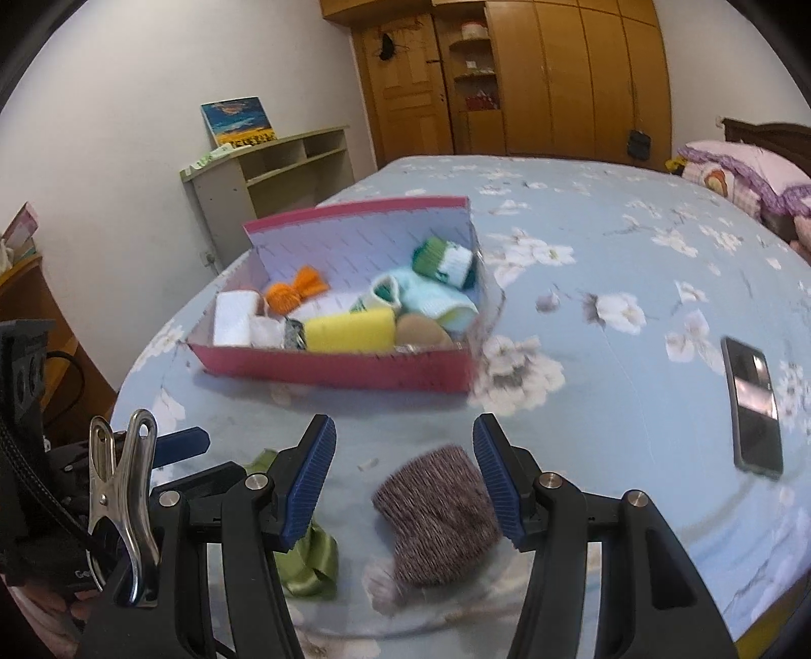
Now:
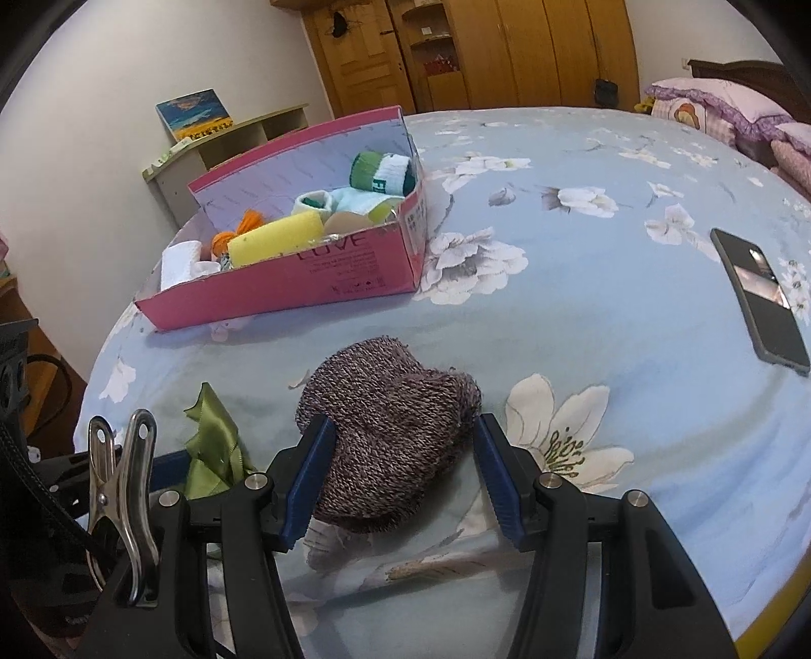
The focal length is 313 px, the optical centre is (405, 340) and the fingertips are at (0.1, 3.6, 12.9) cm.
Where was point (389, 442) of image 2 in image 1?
[459, 532]
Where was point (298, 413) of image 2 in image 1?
[377, 496]
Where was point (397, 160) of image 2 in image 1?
[461, 256]
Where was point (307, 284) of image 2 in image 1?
[376, 376]
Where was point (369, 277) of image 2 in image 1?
[433, 380]
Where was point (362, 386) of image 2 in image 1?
[439, 487]
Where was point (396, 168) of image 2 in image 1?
[460, 263]
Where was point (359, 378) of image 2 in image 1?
[437, 480]
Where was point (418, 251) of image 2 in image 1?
[475, 356]
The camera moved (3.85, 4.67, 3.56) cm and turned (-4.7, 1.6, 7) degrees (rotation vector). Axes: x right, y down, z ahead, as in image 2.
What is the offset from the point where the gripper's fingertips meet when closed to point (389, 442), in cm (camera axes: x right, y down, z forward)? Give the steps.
Match in image 1: (459, 532)
Lens distortion: too large to triangulate
Depth ≈ 10.1 cm
Right of the camera = (x - centre x) × depth / focal length = (389 - 405) × 10.1 / 313 = -0.5 cm
Down from the camera = (y - centre y) × depth / focal length = (442 - 340) × 10.1 / 313 = 3.3 cm
Offset = (right, down, depth) - fingertips = (-0.5, 3.3, 10.1) - (0.1, 3.6, 12.9) = (-0.6, -0.3, -2.8) cm
Between the fingers? maybe
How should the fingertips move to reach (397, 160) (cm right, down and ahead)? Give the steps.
Match in image 1: (461, 256)
Lens distortion: too large to triangulate
Depth ≈ 23.3 cm
Right of the camera ≈ -0.7 cm
Down from the camera ≈ -15.2 cm
Offset = (right, down, depth) - fingertips = (-0.7, -15.2, 23.3) - (0.1, 3.6, 12.9) = (-0.8, -18.8, 10.4) cm
Between the fingers? no
